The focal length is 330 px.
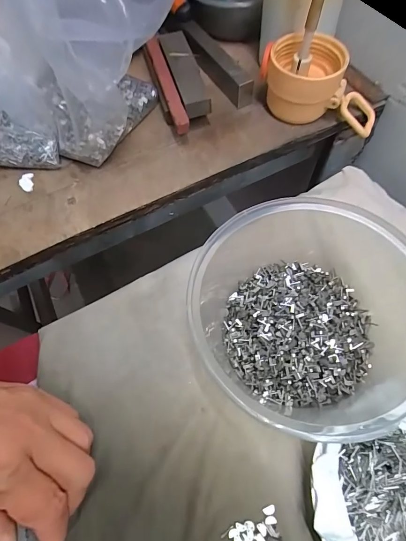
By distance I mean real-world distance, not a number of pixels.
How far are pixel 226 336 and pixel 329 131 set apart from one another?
21.4 centimetres

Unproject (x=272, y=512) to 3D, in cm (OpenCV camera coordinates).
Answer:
(4.1, 14.4, 19.8)

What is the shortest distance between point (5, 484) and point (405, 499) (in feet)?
0.71

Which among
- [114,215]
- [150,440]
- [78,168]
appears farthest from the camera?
[78,168]

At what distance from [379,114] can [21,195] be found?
342 millimetres

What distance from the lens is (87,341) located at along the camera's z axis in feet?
0.84

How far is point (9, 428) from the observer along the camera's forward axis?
168 mm

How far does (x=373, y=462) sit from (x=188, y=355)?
13.5 centimetres

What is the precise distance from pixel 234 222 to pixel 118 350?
13.0cm

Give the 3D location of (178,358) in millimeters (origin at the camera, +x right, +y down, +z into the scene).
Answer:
(-18, 65, 243)

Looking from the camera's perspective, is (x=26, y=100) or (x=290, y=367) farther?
(x=26, y=100)

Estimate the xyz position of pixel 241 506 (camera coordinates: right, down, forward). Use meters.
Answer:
(0.023, 0.142, 0.199)

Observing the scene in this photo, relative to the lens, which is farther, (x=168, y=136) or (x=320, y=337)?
(x=168, y=136)

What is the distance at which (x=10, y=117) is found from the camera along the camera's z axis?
0.29 metres

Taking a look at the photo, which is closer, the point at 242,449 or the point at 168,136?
the point at 242,449

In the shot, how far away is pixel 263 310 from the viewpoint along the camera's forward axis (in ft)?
0.79

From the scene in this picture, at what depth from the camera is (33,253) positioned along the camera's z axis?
0.862 ft

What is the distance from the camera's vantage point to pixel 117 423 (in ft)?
0.74

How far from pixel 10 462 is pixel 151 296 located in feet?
0.48

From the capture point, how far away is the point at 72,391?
236 mm

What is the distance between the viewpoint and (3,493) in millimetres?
154

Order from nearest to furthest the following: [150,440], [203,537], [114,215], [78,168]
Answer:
[203,537]
[150,440]
[114,215]
[78,168]

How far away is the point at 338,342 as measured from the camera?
224mm
